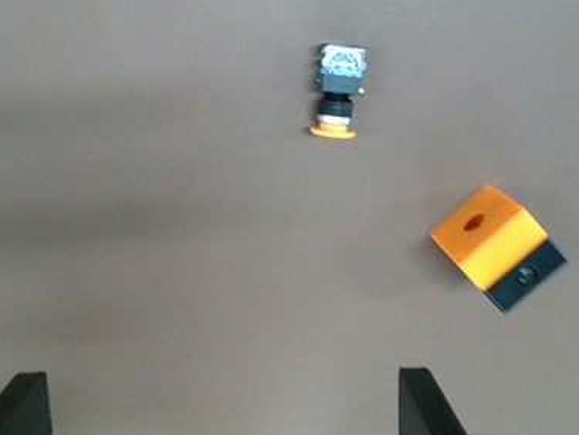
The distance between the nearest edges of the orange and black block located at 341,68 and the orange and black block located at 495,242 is 4.7 in.
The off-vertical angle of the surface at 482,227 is 2°.
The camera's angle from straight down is 21°.
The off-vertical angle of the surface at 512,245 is 89°.
